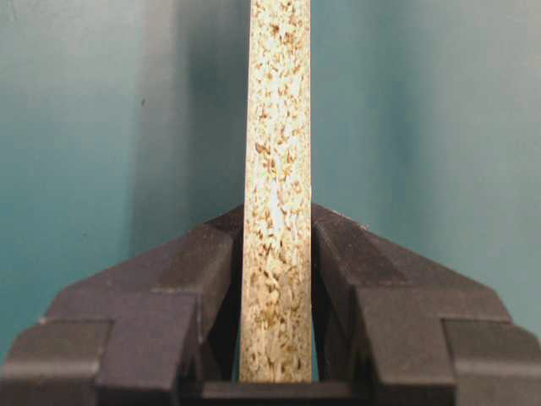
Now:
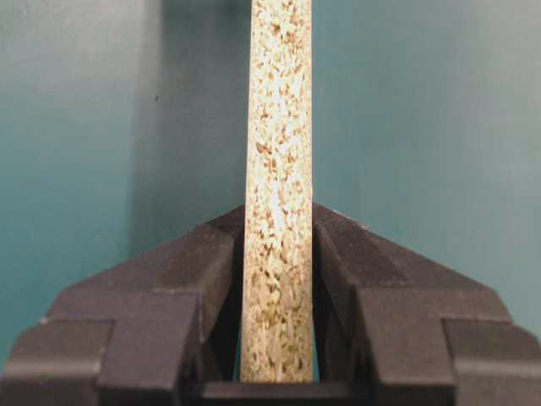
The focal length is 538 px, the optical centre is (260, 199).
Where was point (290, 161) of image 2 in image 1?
[289, 161]
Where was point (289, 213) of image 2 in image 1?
[288, 213]
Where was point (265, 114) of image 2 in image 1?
[263, 115]
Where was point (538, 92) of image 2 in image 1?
[534, 93]
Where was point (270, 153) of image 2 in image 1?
[268, 153]
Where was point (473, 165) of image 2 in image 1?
[471, 165]
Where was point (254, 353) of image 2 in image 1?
[252, 354]
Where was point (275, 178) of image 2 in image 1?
[274, 179]
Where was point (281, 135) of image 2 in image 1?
[280, 136]
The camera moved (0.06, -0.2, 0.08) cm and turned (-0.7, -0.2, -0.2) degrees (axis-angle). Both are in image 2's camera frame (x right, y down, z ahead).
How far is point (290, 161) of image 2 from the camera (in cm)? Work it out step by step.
In image 1: (289, 161)
Lens distortion: small
Corrected for the turn = (289, 161) rotated by (0.7, 0.2, 0.2) degrees = (291, 154)
Disparity in y = 154 - 161 = -7 px, too small to triangulate
Estimated depth ≈ 15.3 cm
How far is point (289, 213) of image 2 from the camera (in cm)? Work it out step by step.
In image 1: (288, 213)
Lens distortion: small
Corrected for the turn = (288, 213) rotated by (0.7, 0.2, 0.2) degrees = (290, 207)
Disparity in y = 207 - 213 = -6 px, too small to triangulate
Estimated depth ≈ 14.9 cm
